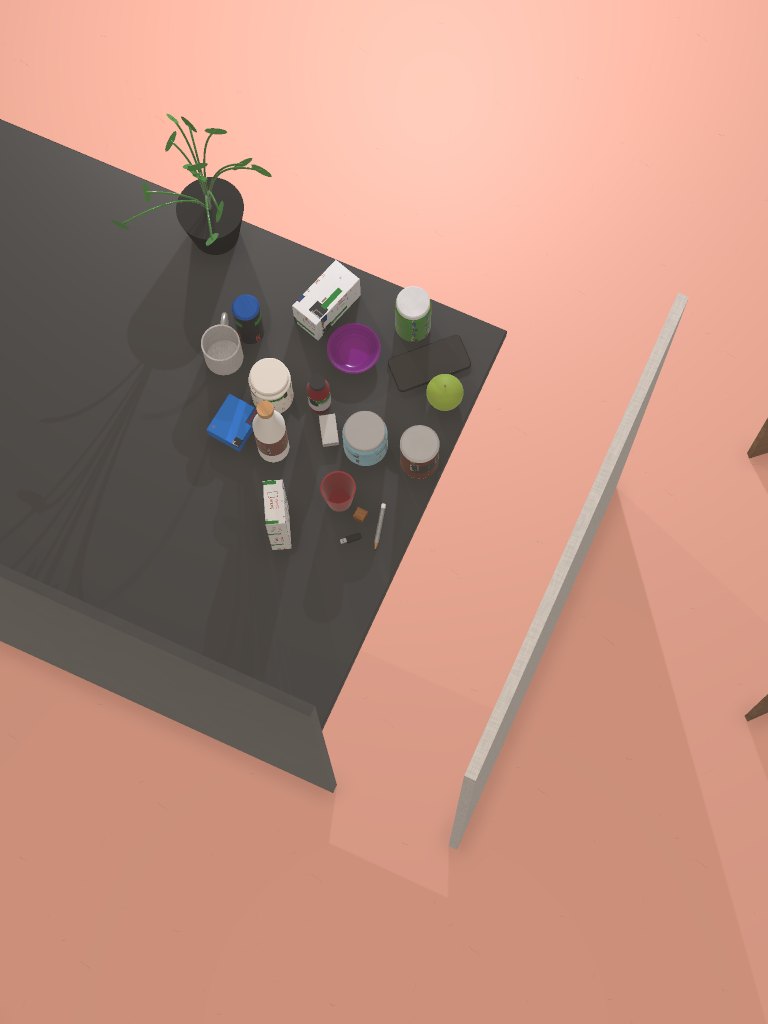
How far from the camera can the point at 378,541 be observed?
3.511 metres

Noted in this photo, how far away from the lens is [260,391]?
11.408ft

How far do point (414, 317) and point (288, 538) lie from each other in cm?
48.1

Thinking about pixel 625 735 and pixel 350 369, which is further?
pixel 625 735

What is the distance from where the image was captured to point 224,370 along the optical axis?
358.4cm

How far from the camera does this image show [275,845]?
4036 mm

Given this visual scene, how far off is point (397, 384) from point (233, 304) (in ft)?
1.158

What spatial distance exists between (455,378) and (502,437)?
75.3 cm

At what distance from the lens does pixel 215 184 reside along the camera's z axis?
11.781 feet

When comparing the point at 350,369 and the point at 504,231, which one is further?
the point at 504,231

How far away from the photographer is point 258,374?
11.438 feet

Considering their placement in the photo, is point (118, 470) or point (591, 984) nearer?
point (118, 470)

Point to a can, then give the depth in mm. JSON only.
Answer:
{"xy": [419, 451], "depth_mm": 3448}

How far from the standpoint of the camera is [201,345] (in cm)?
354.3

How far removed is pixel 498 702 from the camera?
2.972 m

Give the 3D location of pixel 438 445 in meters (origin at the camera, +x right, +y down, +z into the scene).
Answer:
(0.101, -0.124, 3.453)

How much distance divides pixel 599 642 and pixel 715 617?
0.877 feet

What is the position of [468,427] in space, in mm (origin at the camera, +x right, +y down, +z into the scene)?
(195, -195, 4290)
